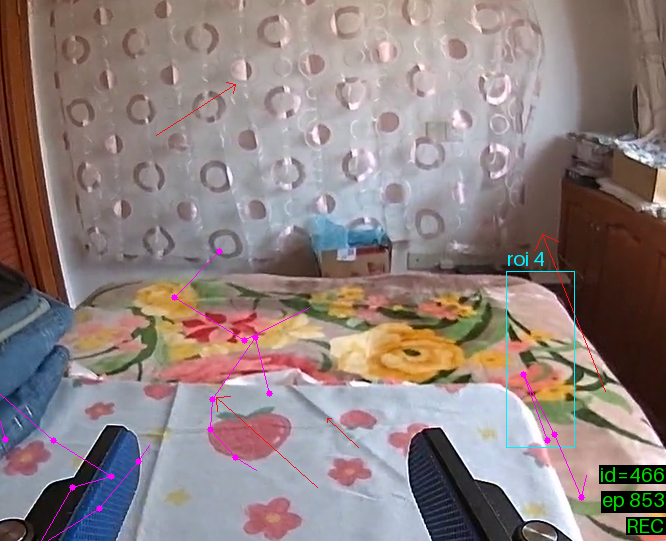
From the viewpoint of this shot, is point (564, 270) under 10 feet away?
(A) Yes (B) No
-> A
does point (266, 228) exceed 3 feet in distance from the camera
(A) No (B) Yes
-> B
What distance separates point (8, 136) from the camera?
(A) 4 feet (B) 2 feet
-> A
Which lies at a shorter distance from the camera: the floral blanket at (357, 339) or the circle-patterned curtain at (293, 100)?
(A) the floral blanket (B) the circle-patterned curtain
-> A
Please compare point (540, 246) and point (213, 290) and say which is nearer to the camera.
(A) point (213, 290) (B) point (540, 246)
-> A
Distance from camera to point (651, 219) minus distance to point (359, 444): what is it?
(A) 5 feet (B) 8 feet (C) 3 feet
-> C
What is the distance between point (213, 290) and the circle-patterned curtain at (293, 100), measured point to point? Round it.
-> 3 feet
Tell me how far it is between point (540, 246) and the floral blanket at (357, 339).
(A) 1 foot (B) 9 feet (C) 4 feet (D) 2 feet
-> C
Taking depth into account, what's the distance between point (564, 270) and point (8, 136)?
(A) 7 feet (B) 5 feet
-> A
